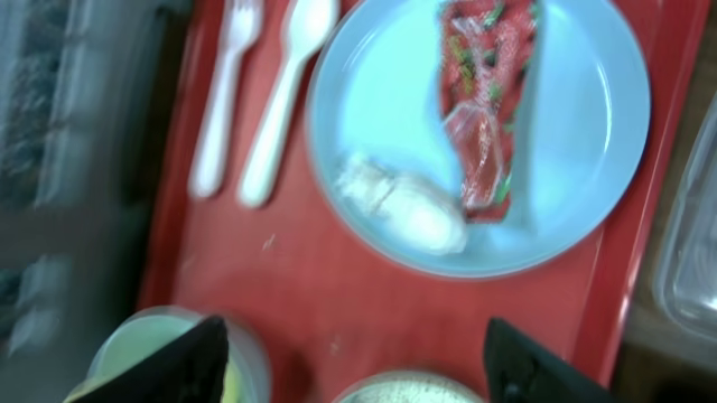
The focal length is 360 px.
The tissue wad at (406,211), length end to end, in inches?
Around 3.5in
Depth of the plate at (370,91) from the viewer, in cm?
Around 23.7cm
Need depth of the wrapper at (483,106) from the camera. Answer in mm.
Around 216mm
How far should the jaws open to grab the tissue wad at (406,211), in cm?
Around 4.0cm
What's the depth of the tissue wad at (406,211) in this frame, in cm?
Around 23.2cm
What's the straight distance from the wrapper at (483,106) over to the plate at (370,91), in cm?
Around 7.2cm
